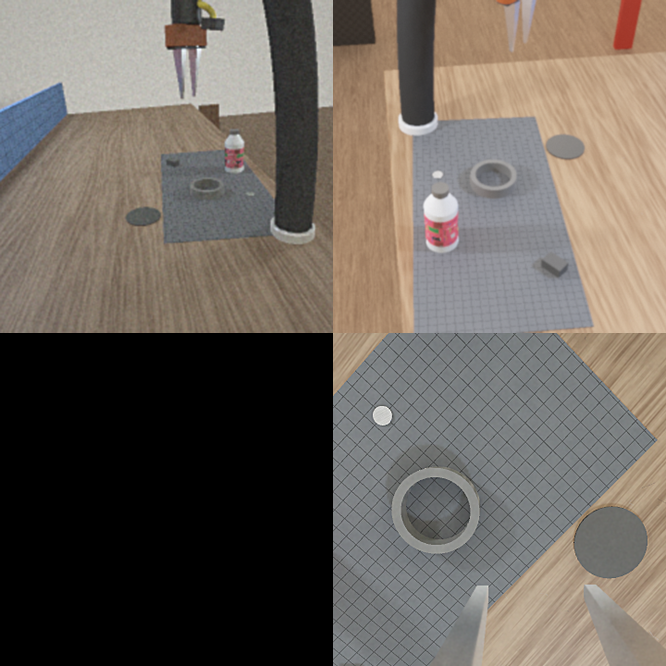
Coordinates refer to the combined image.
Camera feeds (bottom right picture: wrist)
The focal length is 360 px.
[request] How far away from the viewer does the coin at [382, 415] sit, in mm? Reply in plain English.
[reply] The coin at [382, 415] is at a depth of 404 millimeters.
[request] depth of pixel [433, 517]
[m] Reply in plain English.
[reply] Looking through the camera, pixel [433, 517] is about 0.425 meters away.
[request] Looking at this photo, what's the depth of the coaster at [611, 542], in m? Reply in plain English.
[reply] The range from the camera to the coaster at [611, 542] is 0.429 meters.
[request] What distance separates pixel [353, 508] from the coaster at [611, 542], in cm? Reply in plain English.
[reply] In the real scene, pixel [353, 508] and the coaster at [611, 542] are separated by 30.4 centimeters, point to point.
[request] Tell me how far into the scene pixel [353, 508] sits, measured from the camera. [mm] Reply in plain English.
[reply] From the viewpoint of this photo, pixel [353, 508] is 422 millimeters away.
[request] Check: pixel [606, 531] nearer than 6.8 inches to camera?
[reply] Nope
